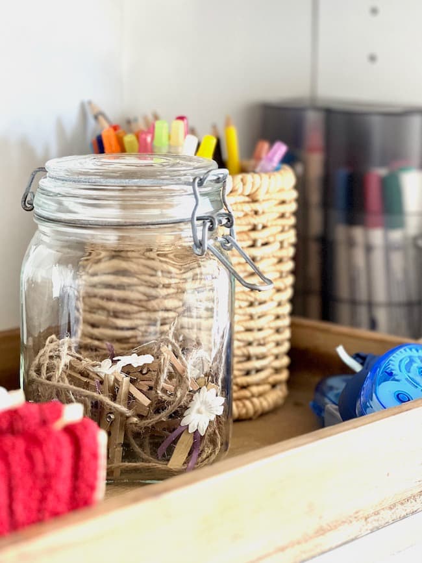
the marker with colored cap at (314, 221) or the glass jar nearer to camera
The glass jar is nearer.

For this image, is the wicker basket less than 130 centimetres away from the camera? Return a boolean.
True

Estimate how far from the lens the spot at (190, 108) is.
The camera is 84.6 centimetres from the spot at (190, 108).

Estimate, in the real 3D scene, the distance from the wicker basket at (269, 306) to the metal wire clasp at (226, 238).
Looks like 10.3 centimetres.

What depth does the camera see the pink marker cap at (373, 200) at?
The pink marker cap at (373, 200) sits about 86.3 centimetres away.

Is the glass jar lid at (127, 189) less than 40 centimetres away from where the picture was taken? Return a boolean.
False

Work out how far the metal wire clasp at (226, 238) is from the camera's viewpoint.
61.1 centimetres or so.

